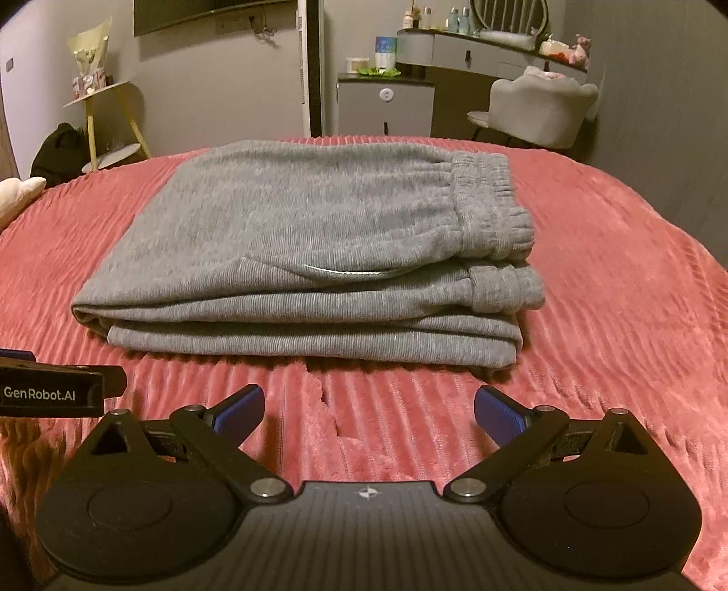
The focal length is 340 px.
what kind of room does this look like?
a bedroom
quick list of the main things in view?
folded grey garment, reddish ribbed bedding, upholstered chair, grey cabinet, vanity with mirror and bottles, wall TV, side table with a bouquet, black bag, gripper
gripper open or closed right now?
open
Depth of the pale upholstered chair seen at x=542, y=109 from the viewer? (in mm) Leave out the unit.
993
